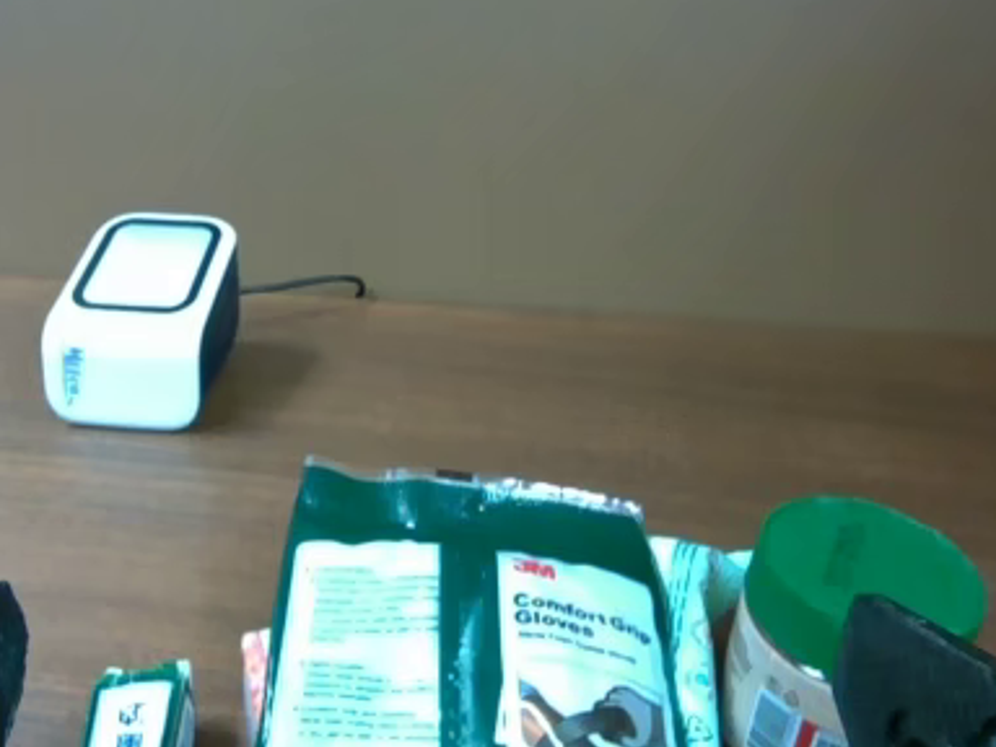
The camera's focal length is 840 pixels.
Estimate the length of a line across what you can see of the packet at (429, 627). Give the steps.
Real span ≈ 13.5 cm
Opposite edges: (273, 627), (670, 627)
Apparent span = 670 - 273 = 397 px
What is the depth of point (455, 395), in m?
0.512
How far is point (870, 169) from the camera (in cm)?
56.6
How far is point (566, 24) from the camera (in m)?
0.548
